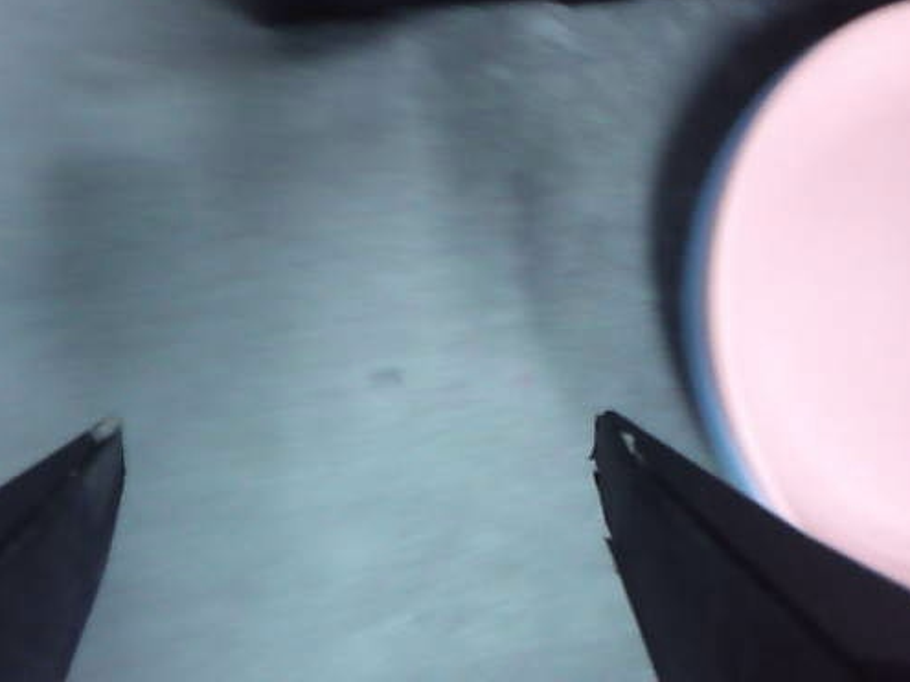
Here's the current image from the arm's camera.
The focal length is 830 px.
To reach the pink plate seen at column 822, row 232, the hand has to go right.
The gripper's remaining advance to be level with the pink plate is 16.1 centimetres.
